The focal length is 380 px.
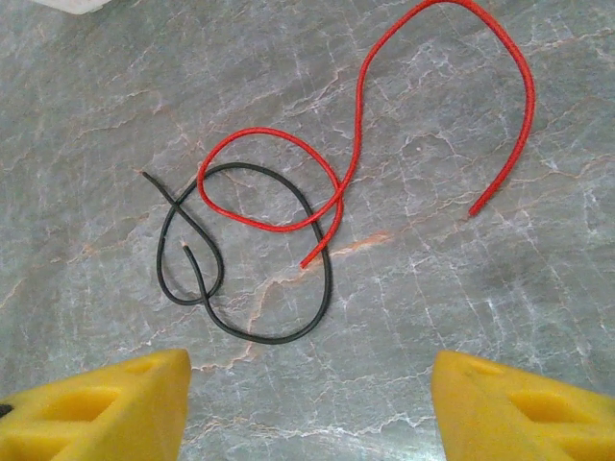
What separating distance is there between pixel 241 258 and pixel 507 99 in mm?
160

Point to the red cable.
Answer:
(357,115)

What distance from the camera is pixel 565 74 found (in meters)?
0.159

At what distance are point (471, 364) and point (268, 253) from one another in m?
0.147

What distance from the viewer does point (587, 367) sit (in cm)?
14.3

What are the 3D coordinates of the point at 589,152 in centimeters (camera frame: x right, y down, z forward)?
(11.3, -3.1, 15.1)

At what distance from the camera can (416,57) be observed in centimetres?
18.9

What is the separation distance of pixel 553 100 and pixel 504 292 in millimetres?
85

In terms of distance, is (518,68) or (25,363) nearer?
(518,68)

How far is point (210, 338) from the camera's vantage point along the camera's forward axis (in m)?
0.225

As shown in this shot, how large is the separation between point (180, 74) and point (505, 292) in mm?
248

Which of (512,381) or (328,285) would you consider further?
(328,285)

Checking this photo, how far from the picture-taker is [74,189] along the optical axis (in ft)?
1.010

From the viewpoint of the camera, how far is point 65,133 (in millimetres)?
324

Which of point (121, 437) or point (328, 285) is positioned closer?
point (121, 437)

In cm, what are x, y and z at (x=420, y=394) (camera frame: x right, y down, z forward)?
(4.9, 7.5, 16.9)

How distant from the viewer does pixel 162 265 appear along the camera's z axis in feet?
0.824

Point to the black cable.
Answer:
(328, 279)

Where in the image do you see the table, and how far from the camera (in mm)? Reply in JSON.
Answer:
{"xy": [115, 96], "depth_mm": 298}

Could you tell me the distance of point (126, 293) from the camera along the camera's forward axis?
264 millimetres
